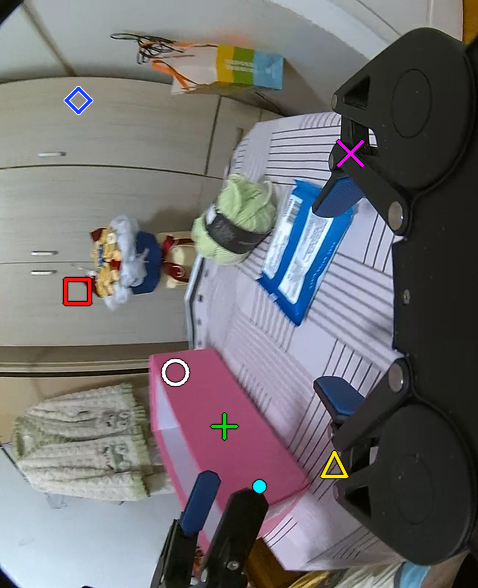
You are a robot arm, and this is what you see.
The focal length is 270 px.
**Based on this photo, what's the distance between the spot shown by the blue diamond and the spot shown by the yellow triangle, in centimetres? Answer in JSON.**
{"estimate_cm": 118.0}

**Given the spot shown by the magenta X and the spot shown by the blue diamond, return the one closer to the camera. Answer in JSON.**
{"estimate": "spot shown by the magenta X"}

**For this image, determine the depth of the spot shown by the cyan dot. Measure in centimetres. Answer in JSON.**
{"estimate_cm": 23.9}

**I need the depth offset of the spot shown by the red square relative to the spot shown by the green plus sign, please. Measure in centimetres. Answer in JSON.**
{"estimate_cm": 57.9}

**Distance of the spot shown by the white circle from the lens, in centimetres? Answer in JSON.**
{"estimate_cm": 38.7}

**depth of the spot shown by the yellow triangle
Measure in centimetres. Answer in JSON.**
{"estimate_cm": 23.3}

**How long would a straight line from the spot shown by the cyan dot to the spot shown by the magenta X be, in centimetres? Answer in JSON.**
{"estimate_cm": 29.5}

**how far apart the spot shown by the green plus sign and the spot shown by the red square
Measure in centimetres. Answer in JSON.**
{"estimate_cm": 88.3}

